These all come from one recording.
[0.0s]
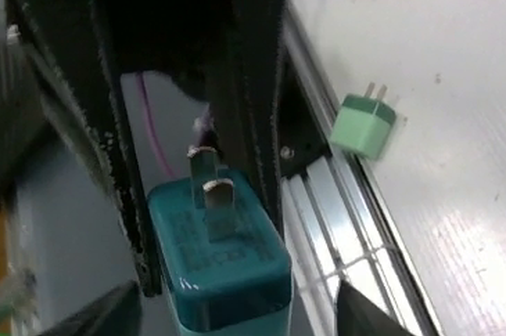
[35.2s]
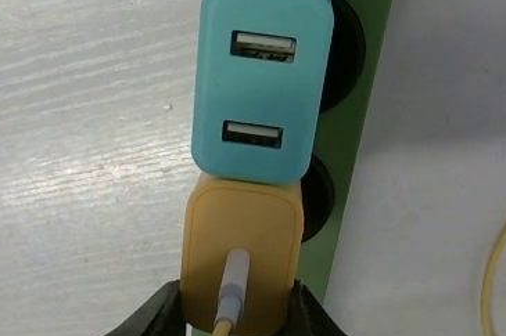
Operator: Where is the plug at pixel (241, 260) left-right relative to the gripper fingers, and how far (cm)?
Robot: right 0.2
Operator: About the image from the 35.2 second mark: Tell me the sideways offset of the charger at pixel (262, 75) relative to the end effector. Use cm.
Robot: right 0.7
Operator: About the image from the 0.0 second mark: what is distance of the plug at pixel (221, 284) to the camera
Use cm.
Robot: 11.4
